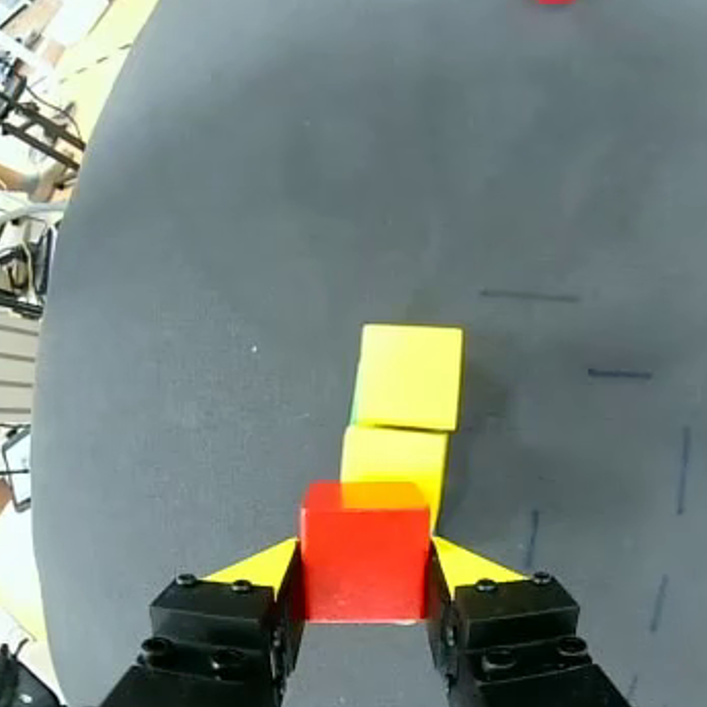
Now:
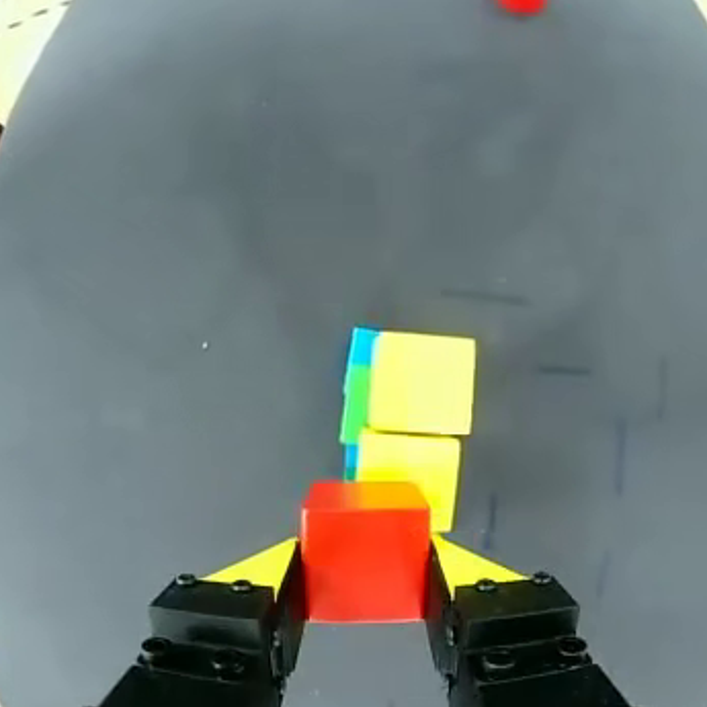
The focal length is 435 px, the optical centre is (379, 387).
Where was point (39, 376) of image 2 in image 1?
[108, 378]
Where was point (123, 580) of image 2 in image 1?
[171, 568]
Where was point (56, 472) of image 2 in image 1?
[118, 464]
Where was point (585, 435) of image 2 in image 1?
[641, 445]
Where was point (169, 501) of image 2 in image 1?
[215, 495]
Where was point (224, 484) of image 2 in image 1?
[265, 482]
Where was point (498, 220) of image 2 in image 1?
[541, 215]
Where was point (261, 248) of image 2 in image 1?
[304, 257]
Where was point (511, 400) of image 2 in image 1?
[557, 405]
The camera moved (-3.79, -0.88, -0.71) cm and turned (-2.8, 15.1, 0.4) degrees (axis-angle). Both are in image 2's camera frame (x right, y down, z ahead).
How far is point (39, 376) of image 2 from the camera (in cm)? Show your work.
Match in image 1: (108, 378)
Lens distortion: too large to triangulate
Estimated depth: about 20.5 cm
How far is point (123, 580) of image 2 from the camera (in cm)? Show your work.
Match in image 1: (171, 568)
Lens distortion: too large to triangulate
Estimated depth: about 20.7 cm
